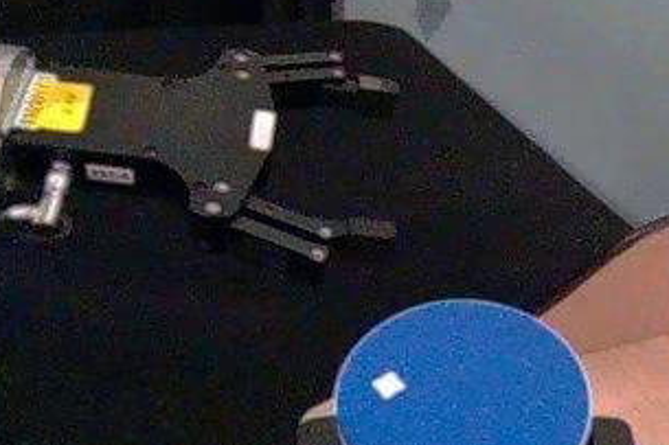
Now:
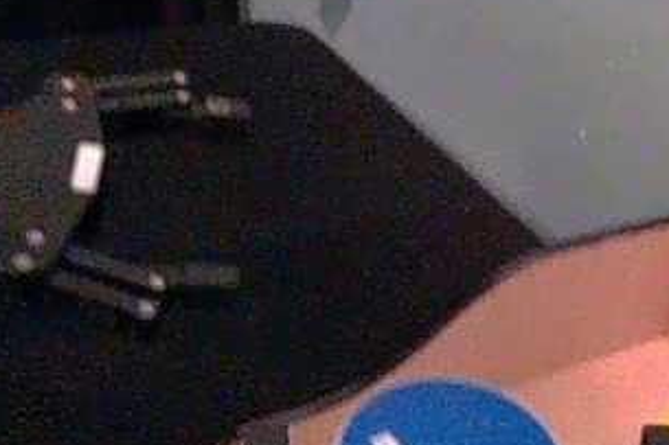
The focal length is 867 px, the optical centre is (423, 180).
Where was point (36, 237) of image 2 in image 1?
[223, 187]
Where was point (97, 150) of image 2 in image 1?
[270, 115]
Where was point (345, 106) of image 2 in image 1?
[445, 101]
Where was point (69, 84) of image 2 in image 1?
[242, 58]
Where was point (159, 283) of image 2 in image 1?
[327, 233]
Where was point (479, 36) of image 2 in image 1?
[580, 36]
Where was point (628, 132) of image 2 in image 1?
out of view
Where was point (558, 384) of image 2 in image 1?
out of view
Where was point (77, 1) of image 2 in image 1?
out of view
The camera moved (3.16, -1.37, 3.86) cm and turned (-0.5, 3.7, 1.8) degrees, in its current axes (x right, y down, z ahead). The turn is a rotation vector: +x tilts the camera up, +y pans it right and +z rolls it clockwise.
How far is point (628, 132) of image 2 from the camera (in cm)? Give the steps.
Same point in image 1: out of view, so can't triangulate
Estimated depth ~ 46.8 cm
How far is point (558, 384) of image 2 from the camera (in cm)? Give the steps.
Same point in image 1: out of view, so can't triangulate
Estimated depth ~ 30.5 cm
